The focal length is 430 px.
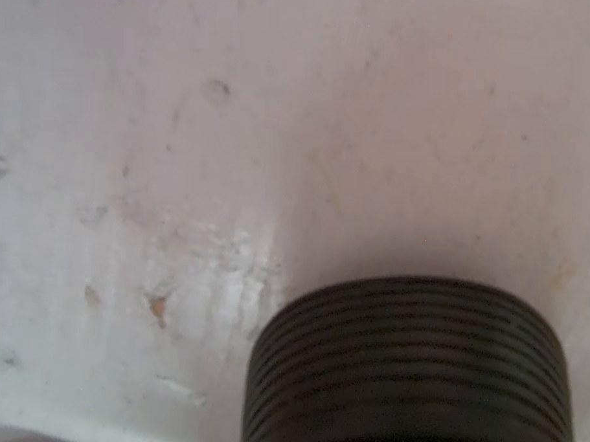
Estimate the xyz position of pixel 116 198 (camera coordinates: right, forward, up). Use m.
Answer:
(-0.029, 0.085, 0.004)

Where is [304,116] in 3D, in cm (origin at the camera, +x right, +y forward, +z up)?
(0.2, 7.2, 1.6)

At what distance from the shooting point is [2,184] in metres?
0.09

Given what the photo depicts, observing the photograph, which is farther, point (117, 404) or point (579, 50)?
point (117, 404)

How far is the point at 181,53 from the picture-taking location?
0.07 meters

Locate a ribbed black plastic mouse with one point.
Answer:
[407,391]

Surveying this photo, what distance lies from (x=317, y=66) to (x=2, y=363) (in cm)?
8.6

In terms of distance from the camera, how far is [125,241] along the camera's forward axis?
0.09m

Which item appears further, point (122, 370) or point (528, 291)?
point (122, 370)

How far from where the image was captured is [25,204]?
0.09 m

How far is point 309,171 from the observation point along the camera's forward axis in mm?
75

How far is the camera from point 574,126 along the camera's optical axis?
6.2 centimetres

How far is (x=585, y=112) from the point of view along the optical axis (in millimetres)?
60

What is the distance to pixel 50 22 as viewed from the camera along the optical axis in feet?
0.25

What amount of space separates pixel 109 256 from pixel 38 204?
1.4 centimetres

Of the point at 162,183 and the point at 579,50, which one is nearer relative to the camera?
the point at 579,50

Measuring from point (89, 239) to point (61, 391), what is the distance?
0.04m

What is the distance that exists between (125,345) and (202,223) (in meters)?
0.03
